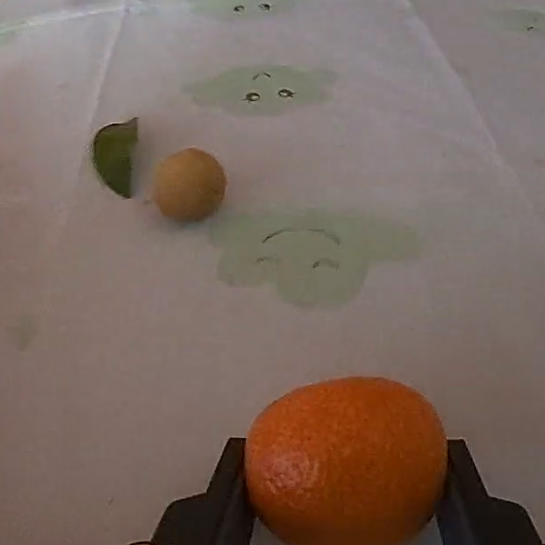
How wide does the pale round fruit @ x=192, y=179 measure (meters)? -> 0.024 meters.
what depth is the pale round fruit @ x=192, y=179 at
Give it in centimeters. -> 16.9 centimeters.
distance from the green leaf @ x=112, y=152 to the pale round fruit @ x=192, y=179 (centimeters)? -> 4.5 centimeters.
